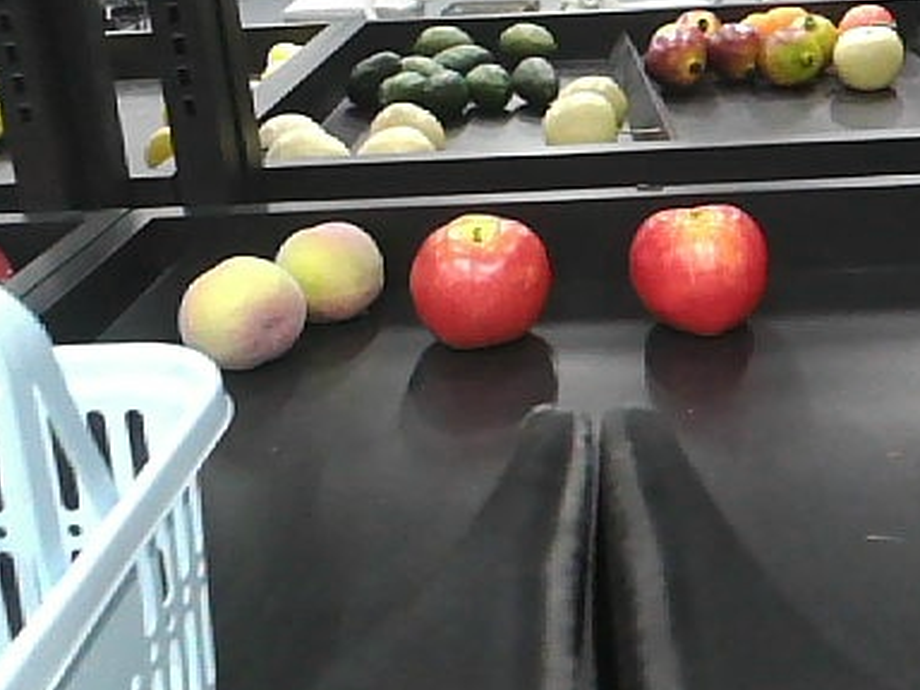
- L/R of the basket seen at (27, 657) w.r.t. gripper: left
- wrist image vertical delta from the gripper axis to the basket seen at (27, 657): 158 millimetres down
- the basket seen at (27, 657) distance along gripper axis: 154 millimetres
